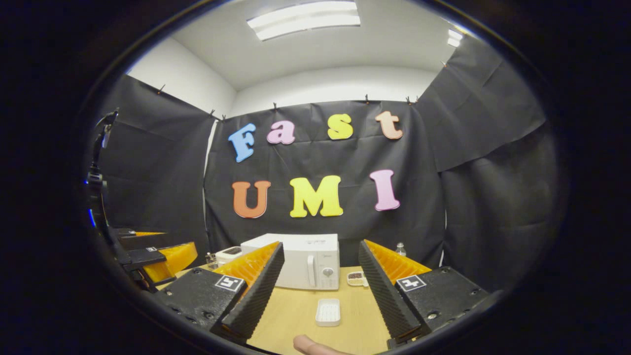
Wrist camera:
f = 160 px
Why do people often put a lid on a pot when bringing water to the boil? A lid traps heat and steam, so the water boils sooner.
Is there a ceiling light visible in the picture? Yes, there is.
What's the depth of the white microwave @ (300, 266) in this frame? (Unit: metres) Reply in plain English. 0.568 meters or so.
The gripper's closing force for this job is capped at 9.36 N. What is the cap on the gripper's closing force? 9.36 N
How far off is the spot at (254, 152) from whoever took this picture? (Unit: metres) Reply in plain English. 1.103 meters.
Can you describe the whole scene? A light wooden table holds a white boxy appliance and a small white dish, with black and orange gripper jaws reaching in from both sides. Behind it, dark cloth hangs around the workspace with large colourful letters attached. A white ceiling with a bright light is visible above, and a fingertip pokes in at the bottom.
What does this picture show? It shows a fisheye view past a pair of gripper jaws toward a tabletop with a white appliance, in front of a dark backdrop with colourful letters.
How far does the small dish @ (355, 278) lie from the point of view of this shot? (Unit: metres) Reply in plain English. It's 0.629 meters away.
